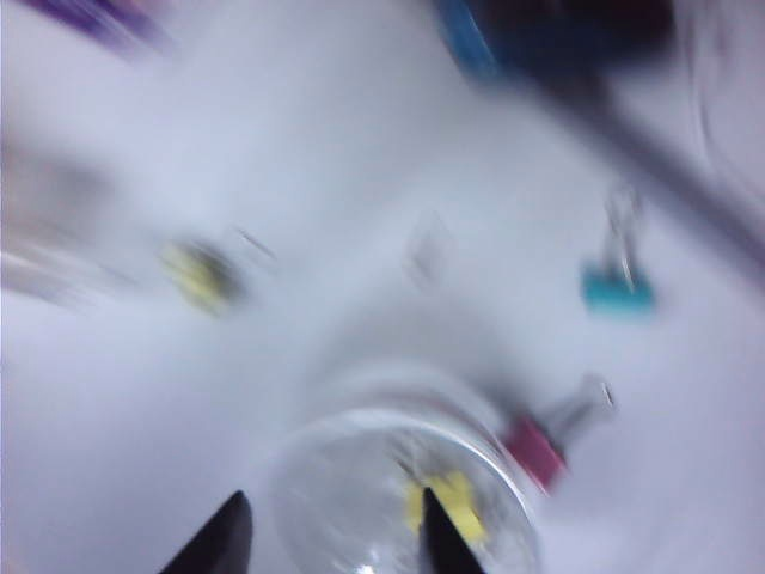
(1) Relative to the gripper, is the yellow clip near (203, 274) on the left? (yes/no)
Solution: yes
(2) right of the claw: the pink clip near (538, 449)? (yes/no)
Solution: yes
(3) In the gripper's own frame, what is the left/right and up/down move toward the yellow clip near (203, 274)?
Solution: Move the gripper 3.0 in left and 1.5 in down.
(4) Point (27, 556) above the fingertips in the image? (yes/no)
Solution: No.
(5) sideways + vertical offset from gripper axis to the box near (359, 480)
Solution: To line the gripper up with the box near (359, 480) in its own frame, it should move 0.2 in left and 4.4 in down.
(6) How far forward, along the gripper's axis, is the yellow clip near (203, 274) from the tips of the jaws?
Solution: The yellow clip near (203, 274) is 5.6 in ahead.
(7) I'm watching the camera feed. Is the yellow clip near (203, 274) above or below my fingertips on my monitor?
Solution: The yellow clip near (203, 274) appears above the fingertips in the 2D image.
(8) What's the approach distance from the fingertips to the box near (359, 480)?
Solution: 3.7 in more.
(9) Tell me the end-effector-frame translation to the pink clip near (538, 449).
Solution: The TCP reaches the pink clip near (538, 449) after a tool-frame translation of 2.7 in right, 3.8 in down and 3.8 in forward.
